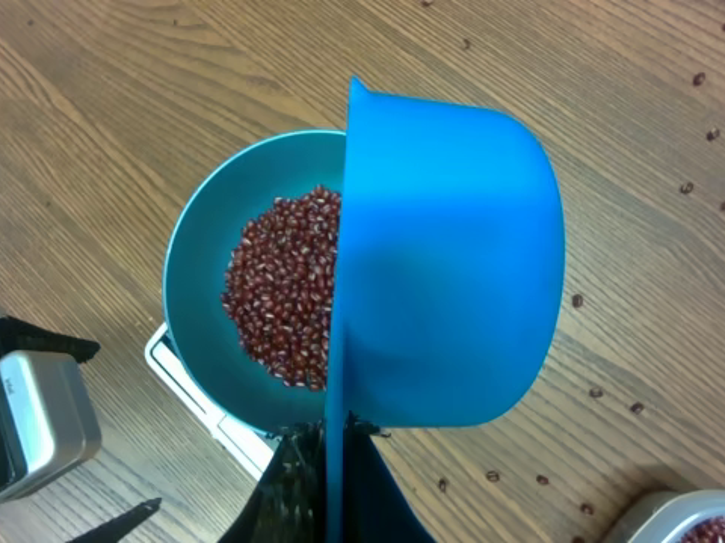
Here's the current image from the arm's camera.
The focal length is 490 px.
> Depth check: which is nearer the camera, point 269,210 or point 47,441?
I'd say point 47,441.
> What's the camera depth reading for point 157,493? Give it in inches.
13.9 inches from the camera.
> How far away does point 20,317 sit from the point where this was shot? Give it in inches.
14.9 inches, roughly.
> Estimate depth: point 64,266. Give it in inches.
The camera is 14.9 inches from point 64,266.
